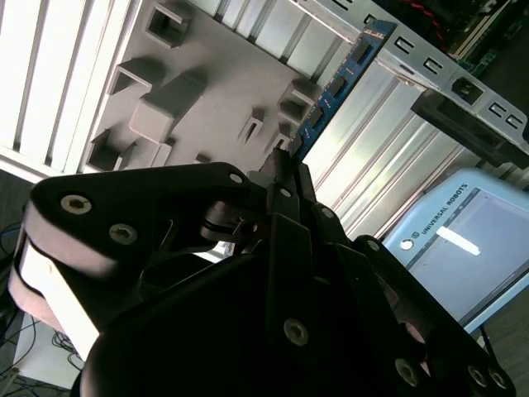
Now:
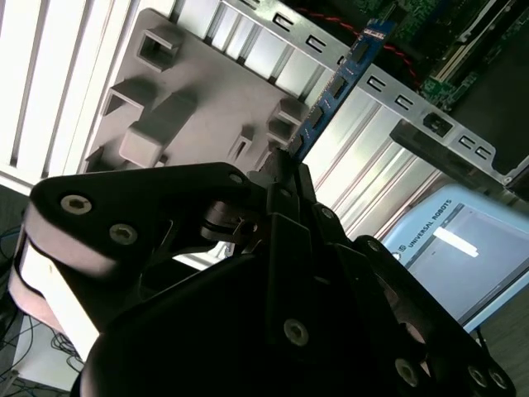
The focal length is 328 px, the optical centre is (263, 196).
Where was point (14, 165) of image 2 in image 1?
[17, 150]
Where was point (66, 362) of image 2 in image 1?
[67, 360]
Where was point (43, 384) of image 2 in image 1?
[44, 382]
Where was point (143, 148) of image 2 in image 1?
[154, 121]
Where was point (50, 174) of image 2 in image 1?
[53, 161]
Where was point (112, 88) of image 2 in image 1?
[120, 66]
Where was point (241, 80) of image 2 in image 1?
[252, 61]
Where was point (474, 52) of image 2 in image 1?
[497, 25]
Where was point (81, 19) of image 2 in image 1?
out of view
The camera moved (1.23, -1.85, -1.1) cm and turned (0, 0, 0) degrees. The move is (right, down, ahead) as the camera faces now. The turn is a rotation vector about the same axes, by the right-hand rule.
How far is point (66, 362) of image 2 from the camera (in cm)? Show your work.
Same point in image 1: (67, 360)
Lens distortion: small
Corrected for the turn = (67, 360) rotated by (0, 0, 0) degrees = (67, 360)
Disparity in y = 360 - 362 = -2 px, too small to triangulate
Depth ≈ 181.9 cm
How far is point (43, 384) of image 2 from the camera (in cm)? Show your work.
Same point in image 1: (44, 382)
Lens distortion: small
Corrected for the turn = (44, 382) rotated by (0, 0, 0) degrees = (44, 382)
Disparity in y = 382 - 384 = -2 px, too small to triangulate
Depth ≈ 192.7 cm
